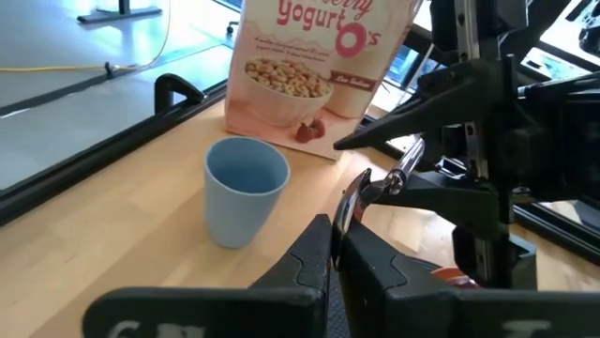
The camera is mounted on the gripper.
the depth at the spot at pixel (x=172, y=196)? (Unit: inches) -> Looks like 13.8 in.
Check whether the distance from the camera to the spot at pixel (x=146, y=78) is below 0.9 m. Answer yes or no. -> no
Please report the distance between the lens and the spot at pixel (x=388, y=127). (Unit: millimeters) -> 159 mm, roughly.
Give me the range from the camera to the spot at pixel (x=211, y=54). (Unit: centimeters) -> About 246.8 cm.
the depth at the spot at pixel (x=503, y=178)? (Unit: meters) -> It's roughly 0.163 m from the lens.
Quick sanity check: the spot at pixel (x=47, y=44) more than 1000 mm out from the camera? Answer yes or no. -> yes
